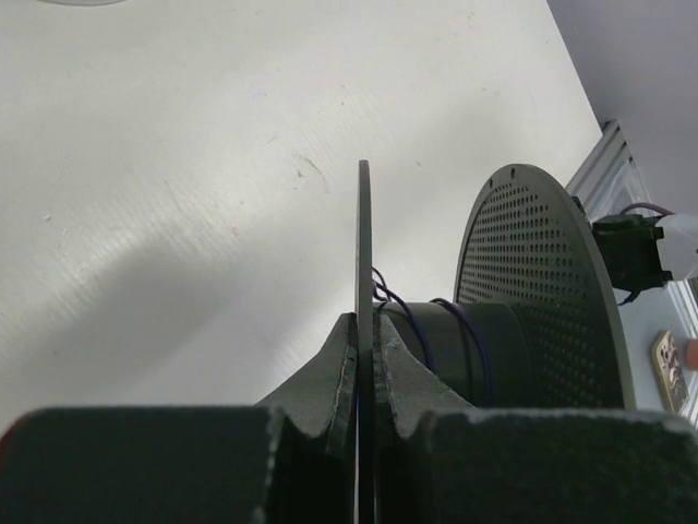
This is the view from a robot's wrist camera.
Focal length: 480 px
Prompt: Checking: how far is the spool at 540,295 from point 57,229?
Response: Roughly 29.1 centimetres.

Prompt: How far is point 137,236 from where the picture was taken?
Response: Roughly 33.2 centimetres.

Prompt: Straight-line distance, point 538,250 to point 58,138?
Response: Roughly 30.0 centimetres.

